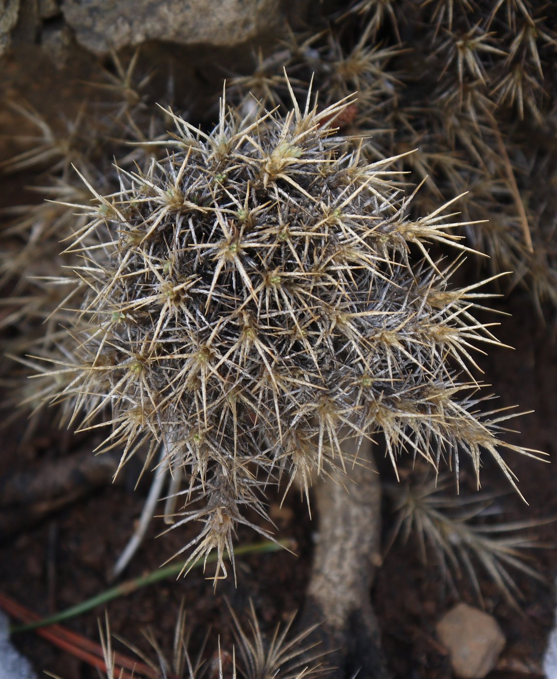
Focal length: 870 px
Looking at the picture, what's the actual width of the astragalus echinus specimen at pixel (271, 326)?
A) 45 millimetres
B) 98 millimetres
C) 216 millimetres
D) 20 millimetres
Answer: B
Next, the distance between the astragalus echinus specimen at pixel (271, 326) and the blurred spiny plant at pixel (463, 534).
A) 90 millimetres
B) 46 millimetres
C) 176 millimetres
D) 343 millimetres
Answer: A
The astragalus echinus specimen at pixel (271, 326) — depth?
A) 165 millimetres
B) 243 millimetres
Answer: A
